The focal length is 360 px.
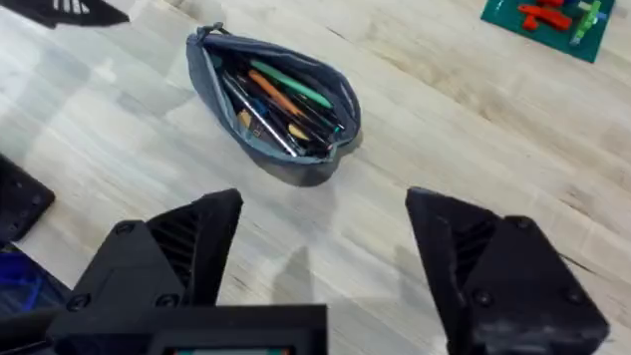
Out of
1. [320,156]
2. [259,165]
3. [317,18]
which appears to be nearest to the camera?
[320,156]

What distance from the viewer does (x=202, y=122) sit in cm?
47.1

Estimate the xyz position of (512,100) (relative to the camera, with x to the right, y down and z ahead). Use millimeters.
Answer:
(256, -101, 468)

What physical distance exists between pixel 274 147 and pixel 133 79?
0.729ft

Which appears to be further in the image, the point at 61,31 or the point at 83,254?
the point at 61,31

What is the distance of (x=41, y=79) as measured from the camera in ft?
1.607

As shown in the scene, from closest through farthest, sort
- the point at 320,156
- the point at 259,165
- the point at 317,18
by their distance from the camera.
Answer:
the point at 320,156
the point at 259,165
the point at 317,18

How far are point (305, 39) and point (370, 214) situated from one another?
25.4cm

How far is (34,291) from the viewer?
1186 millimetres

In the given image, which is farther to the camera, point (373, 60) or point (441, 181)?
point (373, 60)

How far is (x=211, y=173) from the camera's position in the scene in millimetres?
455

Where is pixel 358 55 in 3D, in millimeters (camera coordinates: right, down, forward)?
(58, -165, 489)

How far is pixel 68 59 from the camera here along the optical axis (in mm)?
497

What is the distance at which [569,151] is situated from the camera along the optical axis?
1.475 feet

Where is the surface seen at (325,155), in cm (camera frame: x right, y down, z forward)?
(1.2, -2.6, 42.1)

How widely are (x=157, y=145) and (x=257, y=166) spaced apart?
13.1cm

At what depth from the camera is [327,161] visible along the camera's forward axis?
1.341 ft

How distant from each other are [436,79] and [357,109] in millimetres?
153

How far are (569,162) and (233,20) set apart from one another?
0.477 meters

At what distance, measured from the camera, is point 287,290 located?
1.377 ft

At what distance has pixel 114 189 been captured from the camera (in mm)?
452

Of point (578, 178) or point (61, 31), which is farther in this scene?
point (61, 31)

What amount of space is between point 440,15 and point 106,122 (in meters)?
0.470
